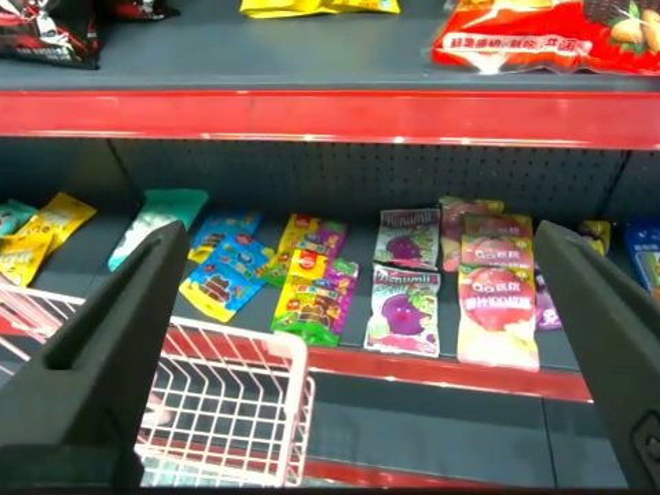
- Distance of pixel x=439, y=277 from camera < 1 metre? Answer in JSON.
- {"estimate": true}
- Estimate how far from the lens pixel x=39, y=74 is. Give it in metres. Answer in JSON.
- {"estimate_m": 0.440}
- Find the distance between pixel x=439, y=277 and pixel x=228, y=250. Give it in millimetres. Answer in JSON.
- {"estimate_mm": 367}
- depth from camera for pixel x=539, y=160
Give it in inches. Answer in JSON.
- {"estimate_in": 28.5}
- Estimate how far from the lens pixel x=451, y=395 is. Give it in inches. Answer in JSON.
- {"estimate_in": 38.8}
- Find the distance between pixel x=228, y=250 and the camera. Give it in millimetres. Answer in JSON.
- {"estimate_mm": 798}
